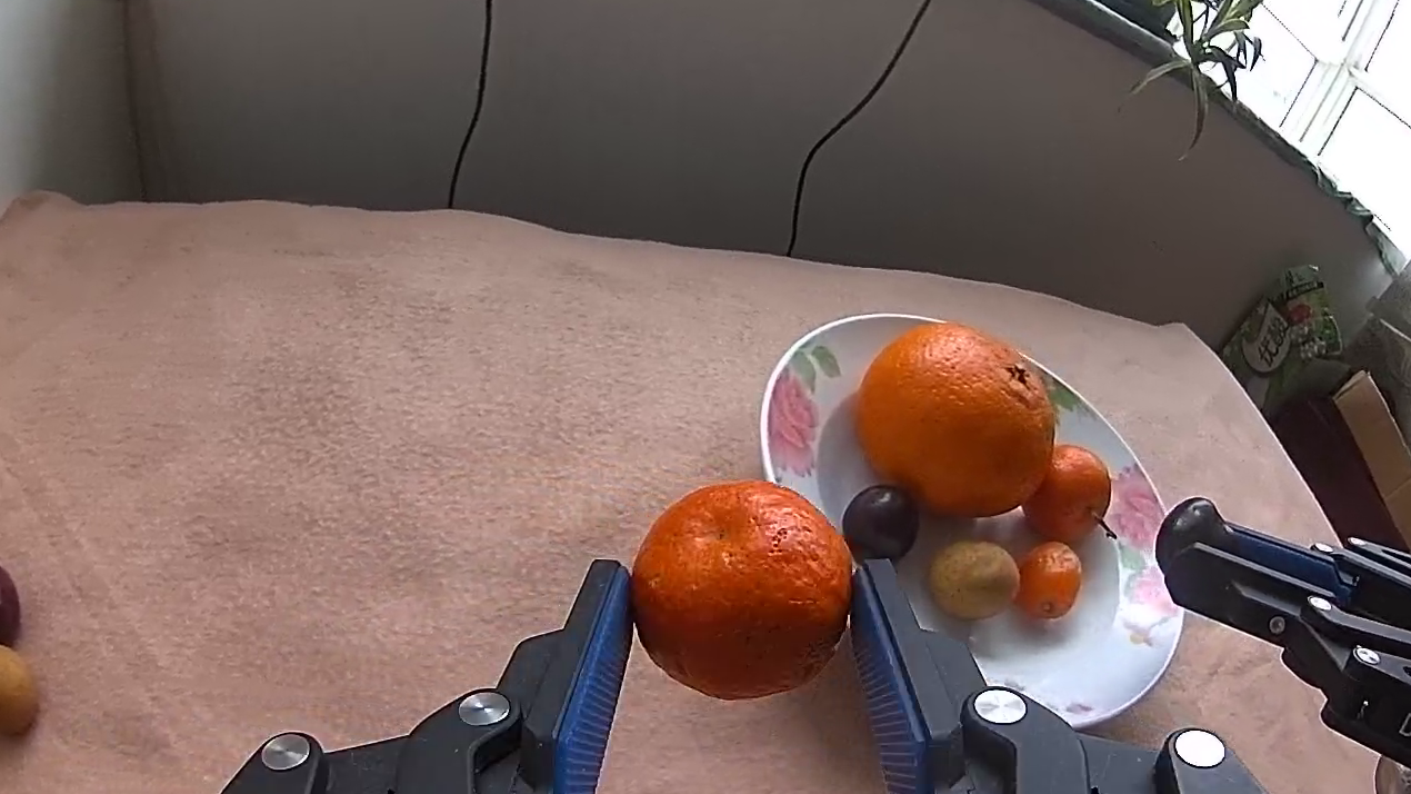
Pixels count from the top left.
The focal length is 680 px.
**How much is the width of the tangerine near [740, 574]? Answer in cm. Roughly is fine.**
4 centimeters.

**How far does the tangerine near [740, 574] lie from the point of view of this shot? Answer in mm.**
107 millimeters.

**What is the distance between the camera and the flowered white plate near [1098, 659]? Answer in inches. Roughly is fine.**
8 inches.

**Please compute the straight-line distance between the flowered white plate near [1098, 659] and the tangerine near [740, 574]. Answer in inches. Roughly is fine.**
6 inches.

